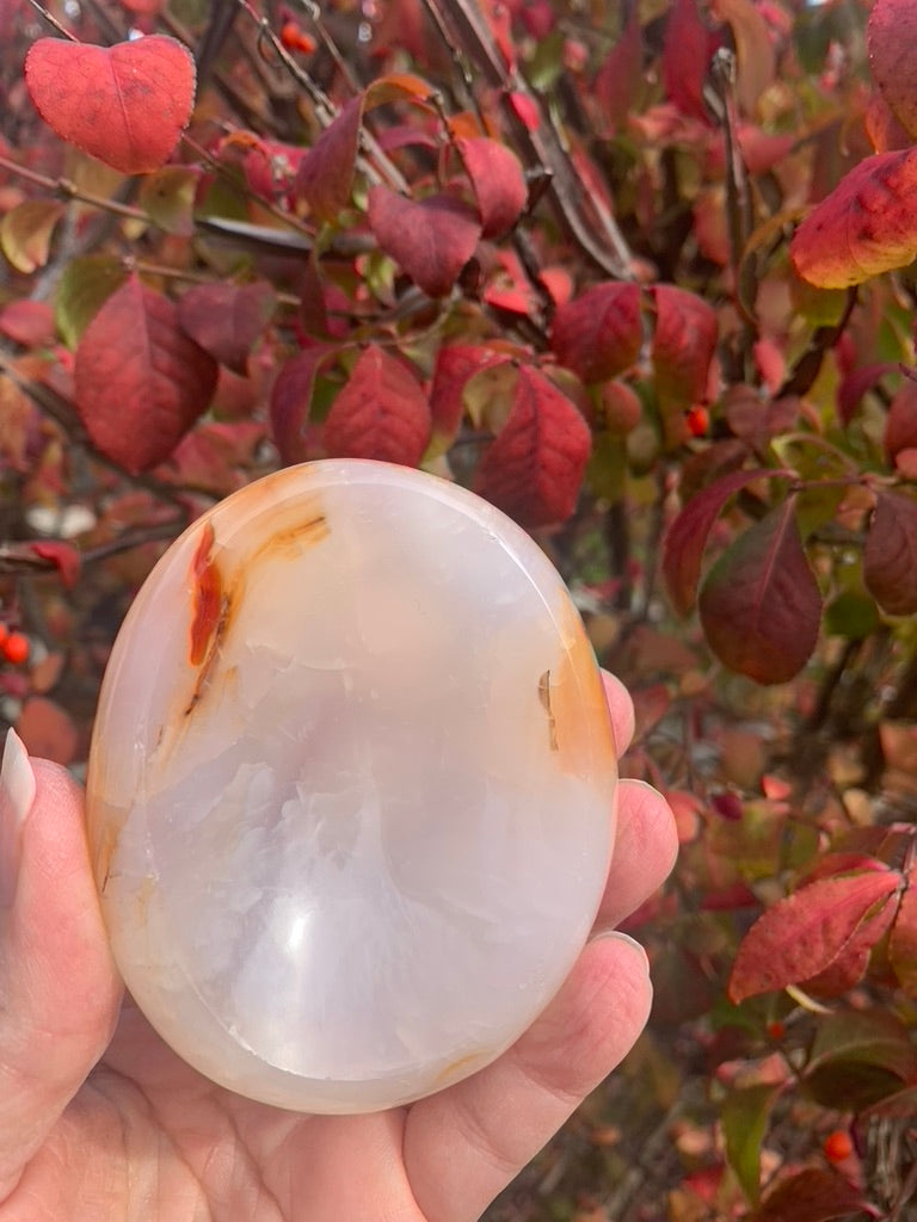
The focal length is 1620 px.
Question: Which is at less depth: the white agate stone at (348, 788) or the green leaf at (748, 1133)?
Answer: the white agate stone

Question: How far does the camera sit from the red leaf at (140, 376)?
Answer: 28.6 cm

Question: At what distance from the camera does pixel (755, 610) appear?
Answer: 28.2 cm

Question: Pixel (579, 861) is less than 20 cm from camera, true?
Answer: no

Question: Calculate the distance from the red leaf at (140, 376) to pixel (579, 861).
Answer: 11.5 cm

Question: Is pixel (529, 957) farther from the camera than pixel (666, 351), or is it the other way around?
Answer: pixel (666, 351)

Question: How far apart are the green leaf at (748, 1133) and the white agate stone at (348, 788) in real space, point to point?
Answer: 12.4 cm

